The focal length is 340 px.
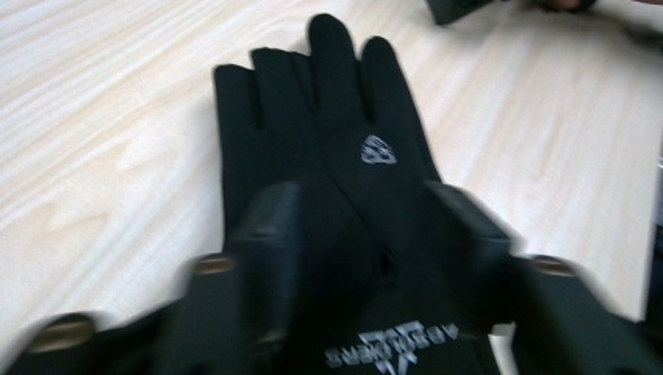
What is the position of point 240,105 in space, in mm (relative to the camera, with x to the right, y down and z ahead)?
(-48, -44, 179)

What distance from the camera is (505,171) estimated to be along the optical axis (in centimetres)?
19.8

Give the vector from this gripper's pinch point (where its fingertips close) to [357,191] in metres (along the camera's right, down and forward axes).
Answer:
(0.003, -0.006, 0.053)

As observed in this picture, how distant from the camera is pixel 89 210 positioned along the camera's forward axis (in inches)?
5.91

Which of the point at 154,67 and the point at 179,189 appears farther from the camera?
the point at 154,67

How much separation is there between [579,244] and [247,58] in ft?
0.71

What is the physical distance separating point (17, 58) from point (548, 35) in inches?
13.80

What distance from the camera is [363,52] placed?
215 millimetres

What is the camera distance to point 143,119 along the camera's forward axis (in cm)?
17.4

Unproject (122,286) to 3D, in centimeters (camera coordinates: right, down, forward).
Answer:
(-8.6, 4.1, 13.9)

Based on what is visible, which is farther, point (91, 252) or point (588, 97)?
point (588, 97)

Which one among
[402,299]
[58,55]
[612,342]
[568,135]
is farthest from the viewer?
[568,135]

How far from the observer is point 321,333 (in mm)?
121

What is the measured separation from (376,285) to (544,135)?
0.16 metres

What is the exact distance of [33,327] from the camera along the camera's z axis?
5.04 inches

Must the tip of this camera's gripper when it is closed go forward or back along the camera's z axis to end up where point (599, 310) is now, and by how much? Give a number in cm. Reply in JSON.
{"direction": "back", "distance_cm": 5.6}

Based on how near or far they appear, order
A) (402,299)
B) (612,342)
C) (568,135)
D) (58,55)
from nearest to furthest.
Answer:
(612,342) < (402,299) < (58,55) < (568,135)

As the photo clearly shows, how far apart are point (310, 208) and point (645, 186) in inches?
8.31

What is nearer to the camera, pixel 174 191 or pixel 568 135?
pixel 174 191

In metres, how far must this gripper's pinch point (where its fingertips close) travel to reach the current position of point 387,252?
0.04

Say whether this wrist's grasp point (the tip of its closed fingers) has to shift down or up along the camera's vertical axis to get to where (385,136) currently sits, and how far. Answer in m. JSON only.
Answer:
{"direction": "up", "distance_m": 0.035}

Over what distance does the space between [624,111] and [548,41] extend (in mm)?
75

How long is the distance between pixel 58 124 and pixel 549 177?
0.27 m

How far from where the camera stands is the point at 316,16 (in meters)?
0.21

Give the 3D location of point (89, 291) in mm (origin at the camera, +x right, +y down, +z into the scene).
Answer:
(-98, 42, 137)

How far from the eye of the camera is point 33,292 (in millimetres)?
133

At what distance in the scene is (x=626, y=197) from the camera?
203mm
